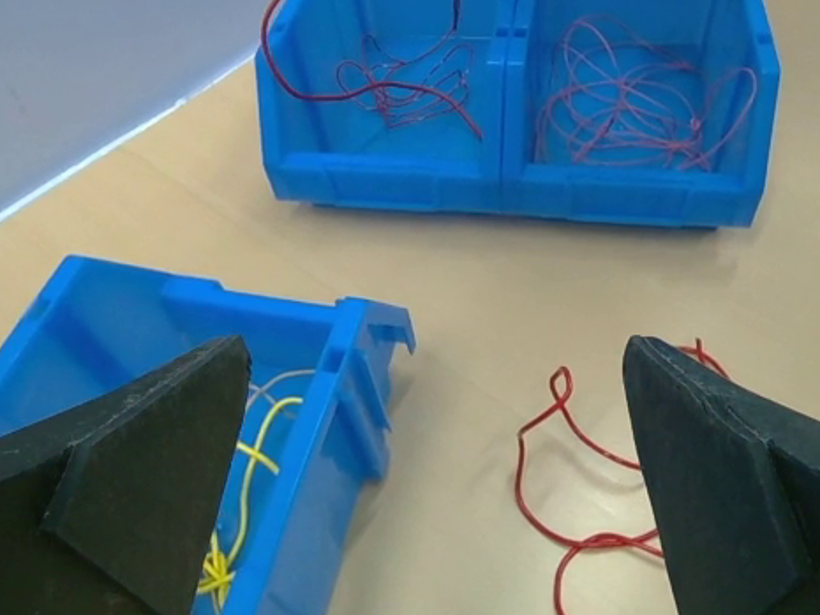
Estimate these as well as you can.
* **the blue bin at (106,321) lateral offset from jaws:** Left 0.171 m.
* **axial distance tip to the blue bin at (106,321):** 0.116 m.
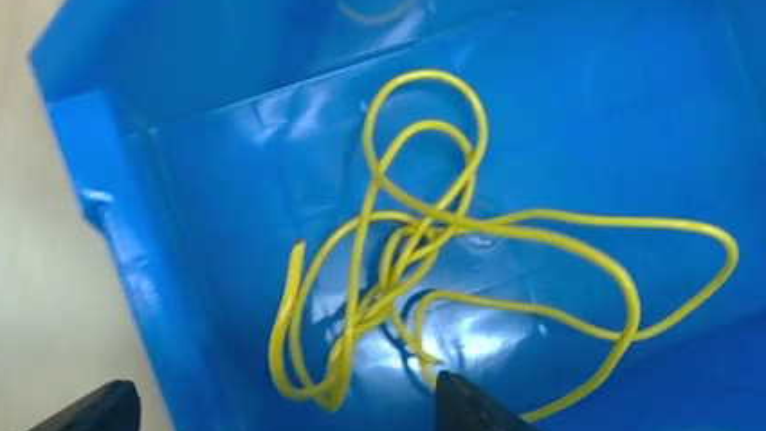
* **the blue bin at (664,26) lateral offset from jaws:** Right 0.128 m.
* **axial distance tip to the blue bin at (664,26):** 0.147 m.
